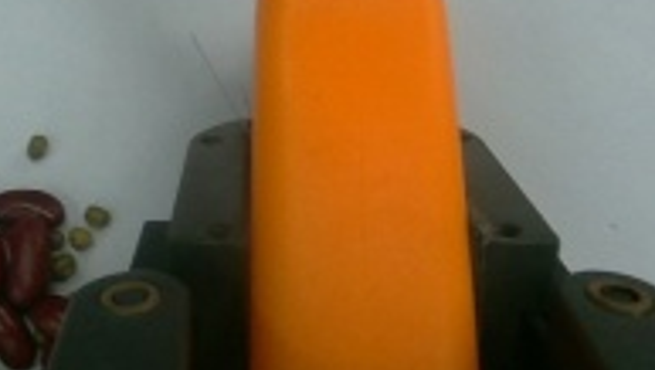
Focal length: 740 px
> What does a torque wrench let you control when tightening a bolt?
How much turning force is applied
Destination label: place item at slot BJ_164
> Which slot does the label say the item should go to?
The label says the item should go to slot BJ_164.
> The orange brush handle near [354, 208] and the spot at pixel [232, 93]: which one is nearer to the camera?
The orange brush handle near [354, 208]
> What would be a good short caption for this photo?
Gripper holding an orange bar near beans
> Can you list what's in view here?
Orange bar, dark gripper parts, dark red beans, small green beans, pale surface
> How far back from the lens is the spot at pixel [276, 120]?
Roughly 83 millimetres
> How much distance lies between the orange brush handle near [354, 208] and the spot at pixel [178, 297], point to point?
Roughly 21 millimetres
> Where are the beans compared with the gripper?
On the pale surface, to the left of the gripper
